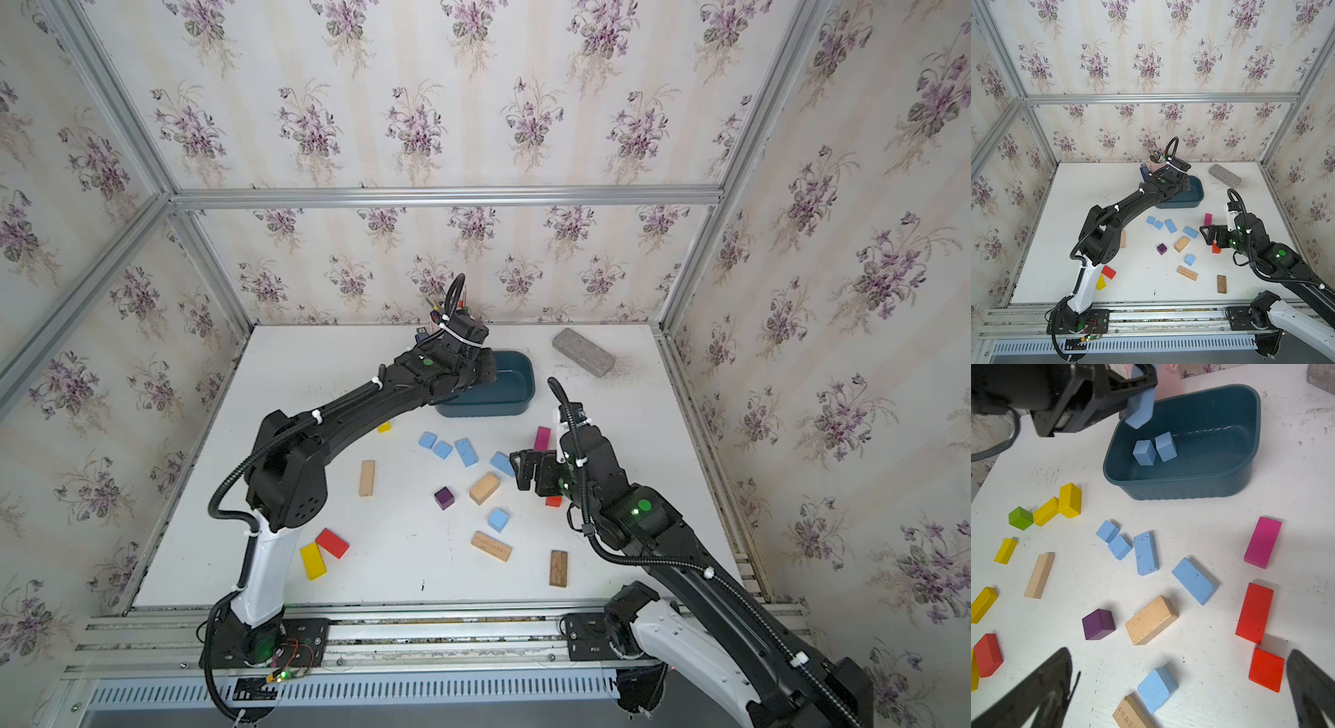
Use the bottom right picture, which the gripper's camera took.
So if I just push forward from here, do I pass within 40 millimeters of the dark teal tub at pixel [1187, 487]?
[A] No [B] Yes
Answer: B
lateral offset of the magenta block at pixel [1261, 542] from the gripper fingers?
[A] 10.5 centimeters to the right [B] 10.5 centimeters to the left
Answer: A
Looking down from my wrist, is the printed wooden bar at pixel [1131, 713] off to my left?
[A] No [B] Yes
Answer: B
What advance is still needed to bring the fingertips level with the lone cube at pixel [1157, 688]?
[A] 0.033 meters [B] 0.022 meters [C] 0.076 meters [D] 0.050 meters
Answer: C
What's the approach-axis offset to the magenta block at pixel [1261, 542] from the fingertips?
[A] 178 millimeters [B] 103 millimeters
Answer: A
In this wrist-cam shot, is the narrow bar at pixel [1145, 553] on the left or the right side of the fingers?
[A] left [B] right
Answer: A
